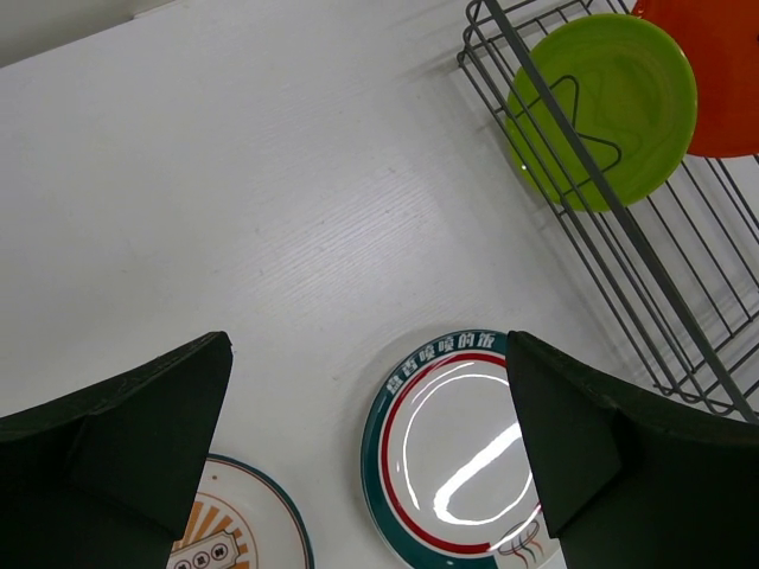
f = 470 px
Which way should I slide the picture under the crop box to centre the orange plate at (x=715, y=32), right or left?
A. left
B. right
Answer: A.
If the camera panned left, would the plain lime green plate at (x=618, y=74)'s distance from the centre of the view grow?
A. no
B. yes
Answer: B.
